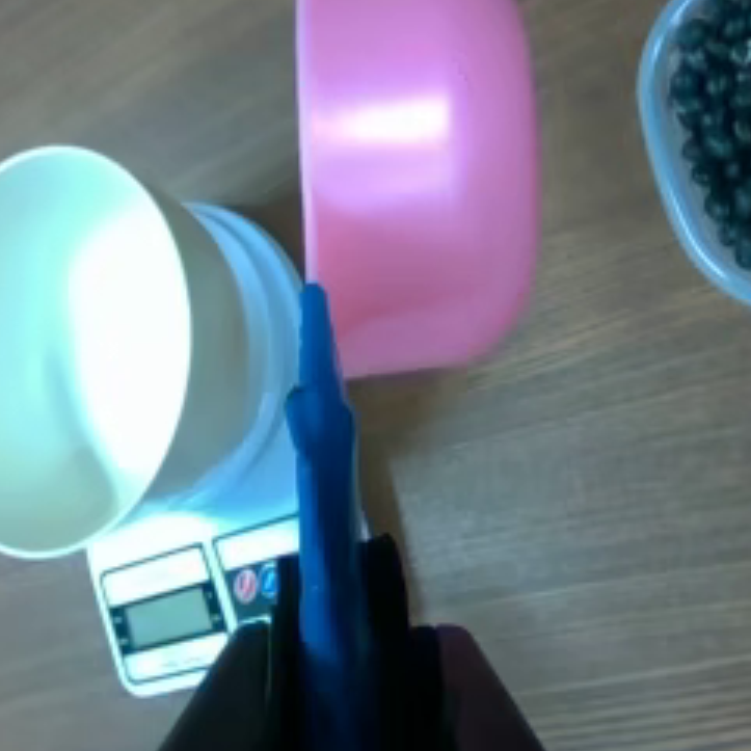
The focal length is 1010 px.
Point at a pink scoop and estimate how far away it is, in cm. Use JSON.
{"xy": [419, 148], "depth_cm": 13.7}
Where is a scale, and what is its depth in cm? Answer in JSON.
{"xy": [185, 565], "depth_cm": 46.2}
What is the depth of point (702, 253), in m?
0.304
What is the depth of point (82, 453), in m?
0.473
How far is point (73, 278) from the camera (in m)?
0.476
